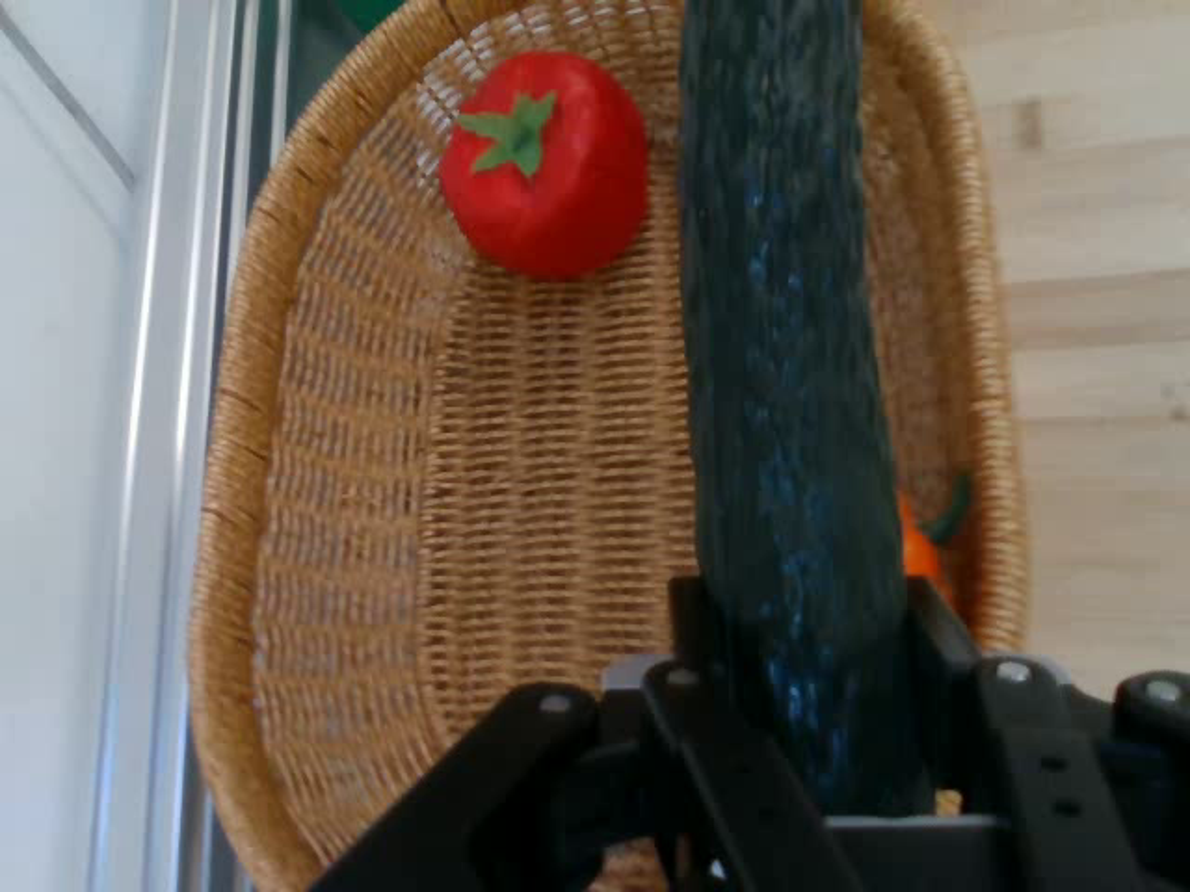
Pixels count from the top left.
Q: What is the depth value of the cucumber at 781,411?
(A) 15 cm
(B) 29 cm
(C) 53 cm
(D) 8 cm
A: A
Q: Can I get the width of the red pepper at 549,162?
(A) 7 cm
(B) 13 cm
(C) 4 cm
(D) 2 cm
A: A
